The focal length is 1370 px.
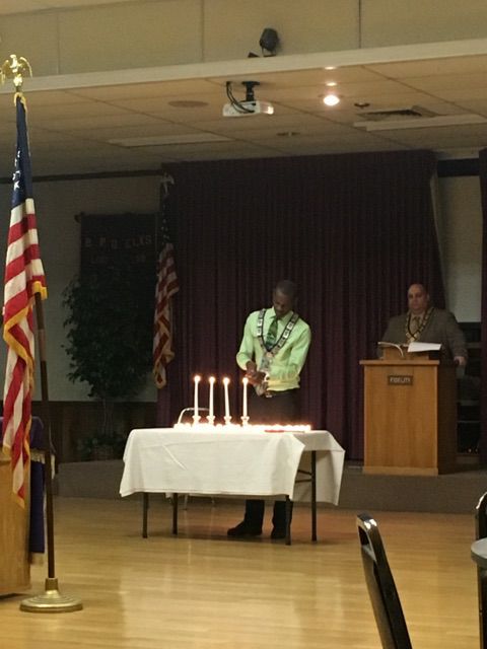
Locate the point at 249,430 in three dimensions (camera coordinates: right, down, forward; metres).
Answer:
(0.04, 0.70, 9.10)

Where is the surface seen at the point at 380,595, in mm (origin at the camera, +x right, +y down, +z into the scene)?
(275, 543, 2752)

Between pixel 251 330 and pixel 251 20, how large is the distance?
2219mm

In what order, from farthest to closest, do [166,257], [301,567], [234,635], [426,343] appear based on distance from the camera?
[166,257], [426,343], [301,567], [234,635]

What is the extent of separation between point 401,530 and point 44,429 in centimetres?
379

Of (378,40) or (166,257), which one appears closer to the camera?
(378,40)

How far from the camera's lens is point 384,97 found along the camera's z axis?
10.2 m

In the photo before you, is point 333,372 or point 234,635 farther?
point 333,372

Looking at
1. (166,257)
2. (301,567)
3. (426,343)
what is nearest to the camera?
(301,567)

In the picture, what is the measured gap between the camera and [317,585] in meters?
7.63

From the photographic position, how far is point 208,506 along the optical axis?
39.1 ft

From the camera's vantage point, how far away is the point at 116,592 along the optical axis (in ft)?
24.4

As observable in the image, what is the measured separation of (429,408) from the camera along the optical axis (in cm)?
1127

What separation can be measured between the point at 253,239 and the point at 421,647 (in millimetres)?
8164

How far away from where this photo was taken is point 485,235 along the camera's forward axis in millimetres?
12906

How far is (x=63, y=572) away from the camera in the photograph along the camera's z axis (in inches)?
318

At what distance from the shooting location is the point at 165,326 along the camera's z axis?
13.9m

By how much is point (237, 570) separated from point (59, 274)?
7.50m

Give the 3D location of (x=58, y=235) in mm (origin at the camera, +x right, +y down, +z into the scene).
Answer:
(-2034, -975, 15102)

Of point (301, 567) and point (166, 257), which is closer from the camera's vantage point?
point (301, 567)

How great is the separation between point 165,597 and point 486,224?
6.66 m

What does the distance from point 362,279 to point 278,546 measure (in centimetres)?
469

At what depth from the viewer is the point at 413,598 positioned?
23.7 feet
